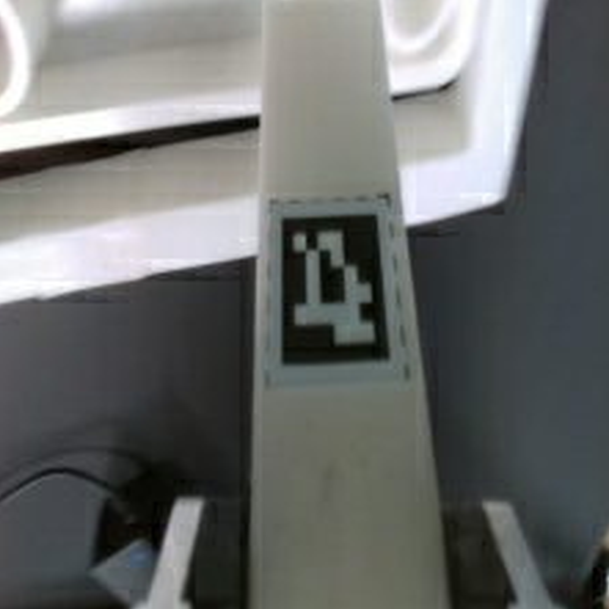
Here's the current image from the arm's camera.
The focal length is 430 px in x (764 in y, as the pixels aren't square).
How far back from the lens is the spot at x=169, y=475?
0.338 metres
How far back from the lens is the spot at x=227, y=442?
0.325 metres
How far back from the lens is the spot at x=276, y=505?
0.072 metres
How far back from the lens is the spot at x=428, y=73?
0.187 metres
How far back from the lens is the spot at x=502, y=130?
0.189 metres
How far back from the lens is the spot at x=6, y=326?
0.264 metres
